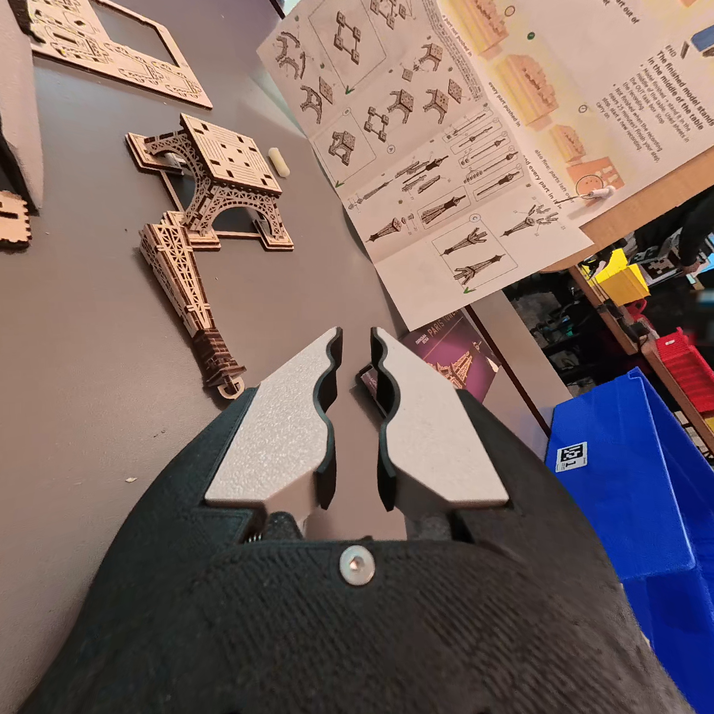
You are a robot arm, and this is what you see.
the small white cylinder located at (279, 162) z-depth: 26.5 cm
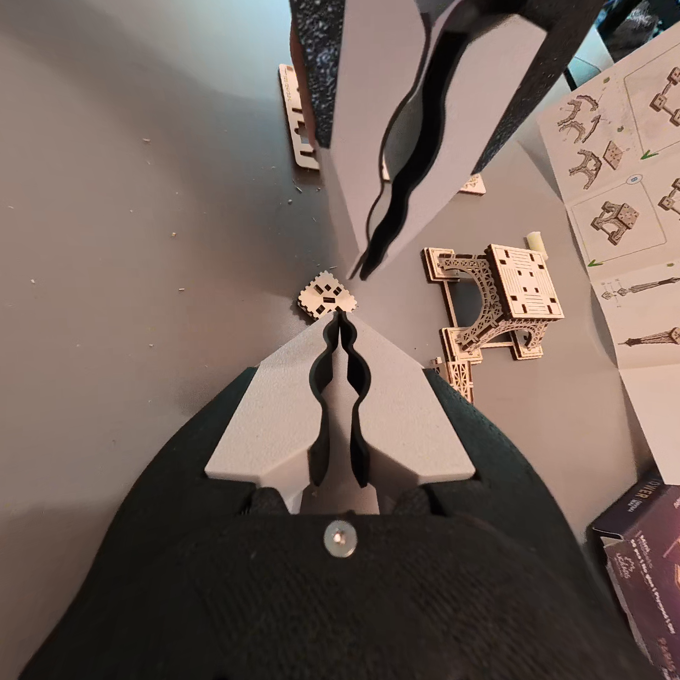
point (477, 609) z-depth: 4.2 cm
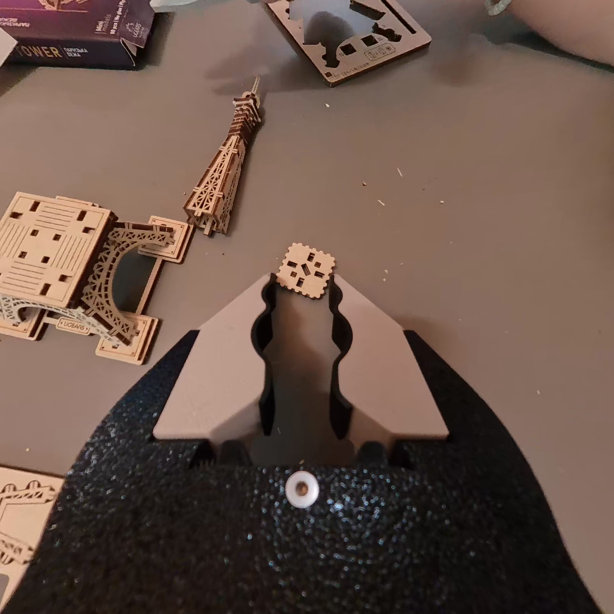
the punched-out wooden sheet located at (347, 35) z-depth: 20.4 cm
